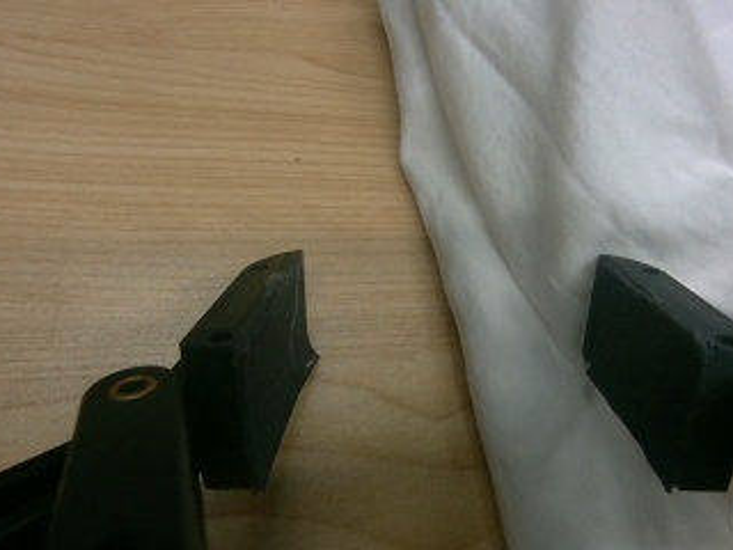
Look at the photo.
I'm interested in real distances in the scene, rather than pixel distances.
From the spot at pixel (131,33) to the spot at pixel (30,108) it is 4 cm.
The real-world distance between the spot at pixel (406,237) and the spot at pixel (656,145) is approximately 6 cm.
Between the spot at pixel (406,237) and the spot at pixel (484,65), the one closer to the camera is the spot at pixel (484,65).
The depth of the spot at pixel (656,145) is 10 cm.
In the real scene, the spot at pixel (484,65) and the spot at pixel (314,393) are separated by 8 cm, point to point.
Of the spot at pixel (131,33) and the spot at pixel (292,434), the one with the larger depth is the spot at pixel (131,33).
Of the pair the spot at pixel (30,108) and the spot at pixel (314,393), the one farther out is the spot at pixel (30,108).
